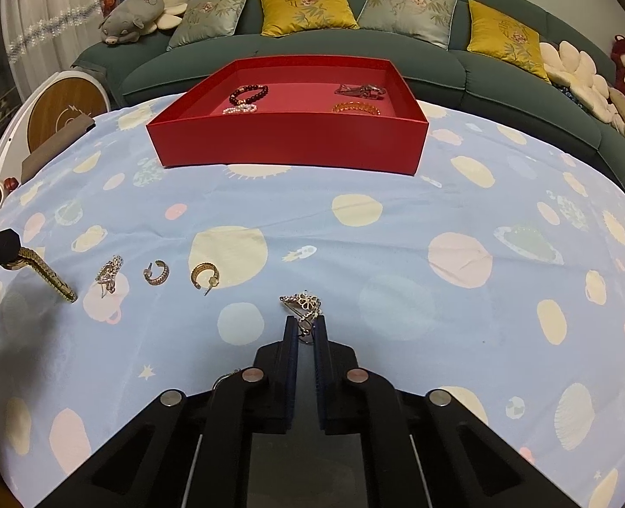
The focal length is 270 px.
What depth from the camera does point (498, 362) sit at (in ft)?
0.369

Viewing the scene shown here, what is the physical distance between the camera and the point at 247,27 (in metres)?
0.942

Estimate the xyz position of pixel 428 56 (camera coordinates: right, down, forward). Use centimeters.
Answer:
(38.4, -64.3, 63.6)

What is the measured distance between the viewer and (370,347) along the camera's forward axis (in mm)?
126

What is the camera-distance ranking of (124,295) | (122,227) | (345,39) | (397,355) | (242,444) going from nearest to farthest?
(242,444) < (397,355) < (124,295) < (122,227) < (345,39)

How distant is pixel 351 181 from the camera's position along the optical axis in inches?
7.91

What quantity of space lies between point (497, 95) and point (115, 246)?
1.004 metres

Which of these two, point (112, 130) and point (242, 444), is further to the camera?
point (112, 130)

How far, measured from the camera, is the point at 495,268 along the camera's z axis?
14.9cm

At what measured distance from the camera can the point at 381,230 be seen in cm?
17.0

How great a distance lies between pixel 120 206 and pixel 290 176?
163mm

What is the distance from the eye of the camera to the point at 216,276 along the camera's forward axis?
152 mm

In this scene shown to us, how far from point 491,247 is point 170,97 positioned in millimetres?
506

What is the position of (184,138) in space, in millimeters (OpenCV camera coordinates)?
(-111, -101, 199)

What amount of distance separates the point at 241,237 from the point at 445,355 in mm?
141

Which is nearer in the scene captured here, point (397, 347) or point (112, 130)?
point (397, 347)

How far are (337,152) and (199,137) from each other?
117mm

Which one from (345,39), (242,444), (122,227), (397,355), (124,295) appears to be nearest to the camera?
(242,444)

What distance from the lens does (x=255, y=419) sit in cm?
6.4

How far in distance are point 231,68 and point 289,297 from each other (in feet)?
1.210

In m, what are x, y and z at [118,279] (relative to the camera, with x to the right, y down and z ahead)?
(-0.137, 0.018, 0.152)

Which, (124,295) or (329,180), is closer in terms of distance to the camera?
(124,295)

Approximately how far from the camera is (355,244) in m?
0.164
